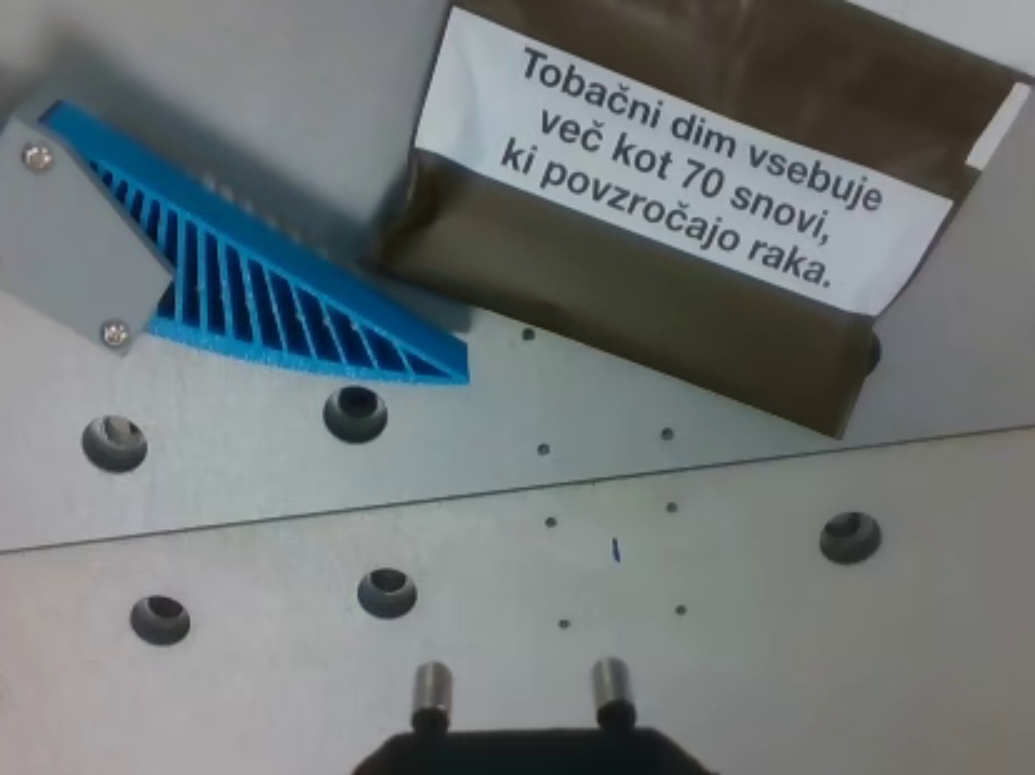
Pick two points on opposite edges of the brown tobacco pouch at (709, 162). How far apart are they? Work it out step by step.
Real span ≈ 14.2 cm
Edge pixels: (433, 66), (936, 241)
Span in pixels = √((936 − 433)² + (241 − 66)²) = 533 px
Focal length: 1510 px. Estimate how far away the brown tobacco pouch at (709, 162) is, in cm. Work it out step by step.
Distance = focal length × real span / span in pixels = 1510 × 14.2 / 533 = 40.2 cm
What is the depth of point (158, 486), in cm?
44.7
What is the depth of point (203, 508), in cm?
45.1
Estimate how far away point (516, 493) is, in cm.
45.1
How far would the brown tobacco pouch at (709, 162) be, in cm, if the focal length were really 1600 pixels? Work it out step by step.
Distance = focal length × real span / span in pixels = 1600 × 14.2 / 533 = 42.6 cm
